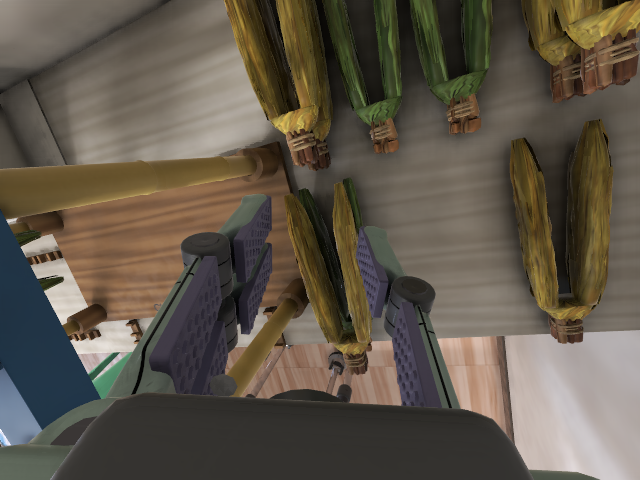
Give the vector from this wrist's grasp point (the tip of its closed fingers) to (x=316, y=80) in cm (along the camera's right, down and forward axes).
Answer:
(-0.1, -16.2, 14.3)

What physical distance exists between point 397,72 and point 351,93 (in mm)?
47

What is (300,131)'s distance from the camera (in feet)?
0.903

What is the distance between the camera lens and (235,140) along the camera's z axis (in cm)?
38.1

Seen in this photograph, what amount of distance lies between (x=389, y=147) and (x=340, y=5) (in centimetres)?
13.9

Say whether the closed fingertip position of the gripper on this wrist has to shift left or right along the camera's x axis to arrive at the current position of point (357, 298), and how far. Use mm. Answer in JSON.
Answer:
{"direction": "right", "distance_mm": 43}

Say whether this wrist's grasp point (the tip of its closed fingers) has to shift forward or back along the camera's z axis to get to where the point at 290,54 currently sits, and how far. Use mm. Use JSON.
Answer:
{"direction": "forward", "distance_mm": 115}

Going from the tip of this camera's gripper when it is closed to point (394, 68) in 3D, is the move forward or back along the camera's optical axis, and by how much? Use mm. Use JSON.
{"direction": "forward", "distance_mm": 138}

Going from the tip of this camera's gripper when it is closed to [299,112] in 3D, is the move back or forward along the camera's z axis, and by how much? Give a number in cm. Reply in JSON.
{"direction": "forward", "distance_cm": 13.6}

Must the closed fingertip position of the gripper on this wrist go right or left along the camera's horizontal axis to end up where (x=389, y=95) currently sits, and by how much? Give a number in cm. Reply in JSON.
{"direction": "right", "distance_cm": 7.3}

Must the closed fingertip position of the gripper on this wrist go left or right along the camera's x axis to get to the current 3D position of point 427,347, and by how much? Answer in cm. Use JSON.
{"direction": "right", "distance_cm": 3.2}

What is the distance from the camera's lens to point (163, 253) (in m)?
0.462

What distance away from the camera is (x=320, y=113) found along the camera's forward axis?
1.002 ft

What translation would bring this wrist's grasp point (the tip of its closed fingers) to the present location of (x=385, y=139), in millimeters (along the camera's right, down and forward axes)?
(72, -114, 168)

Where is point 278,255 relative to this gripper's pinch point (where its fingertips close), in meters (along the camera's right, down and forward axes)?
(-0.057, 0.015, 0.273)

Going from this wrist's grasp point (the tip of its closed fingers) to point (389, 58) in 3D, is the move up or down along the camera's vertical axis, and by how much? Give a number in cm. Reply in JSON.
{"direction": "up", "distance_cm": 17.9}

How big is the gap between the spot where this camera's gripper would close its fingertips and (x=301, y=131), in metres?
0.183

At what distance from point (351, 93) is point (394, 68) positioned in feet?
0.150

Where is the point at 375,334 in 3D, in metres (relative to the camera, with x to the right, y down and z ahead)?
(0.081, 0.138, 0.414)

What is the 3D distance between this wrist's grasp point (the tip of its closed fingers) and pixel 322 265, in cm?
20.6
